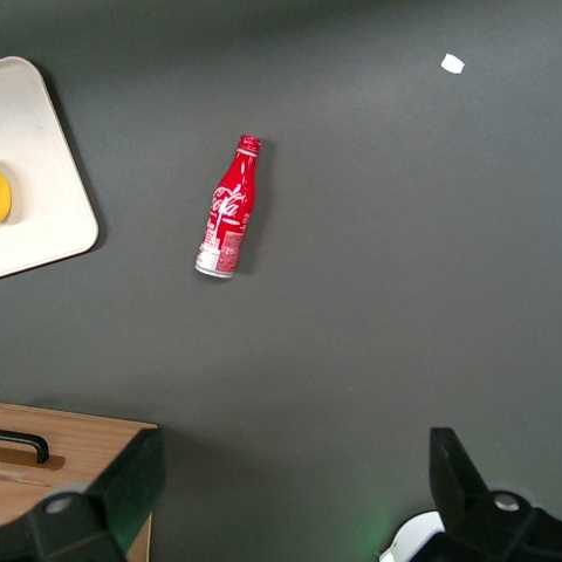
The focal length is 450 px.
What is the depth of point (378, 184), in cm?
59.6
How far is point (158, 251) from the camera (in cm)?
61.4
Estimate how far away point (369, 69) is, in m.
0.572
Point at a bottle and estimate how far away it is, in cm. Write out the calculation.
Location: (233, 201)
Endpoints: (213, 274), (250, 136)
Size in the image = sqrt((250 - 213)^2 + (274 - 136)^2) = 143 px
Physical size: about 18.1 cm
Distance from the camera = focal length * physical size / size in the image = 450 * 18.1 / 143 = 57.0 cm
